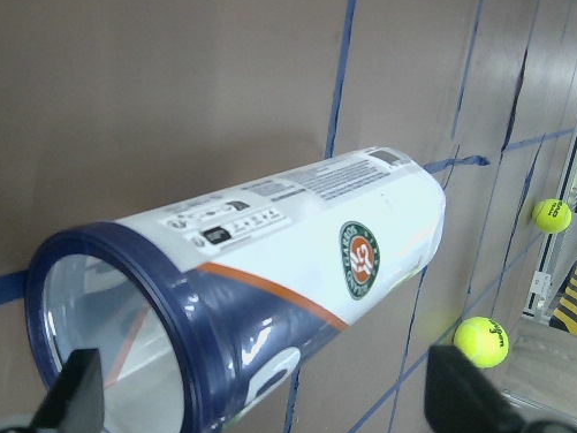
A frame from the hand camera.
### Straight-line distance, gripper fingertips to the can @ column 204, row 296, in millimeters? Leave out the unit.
29

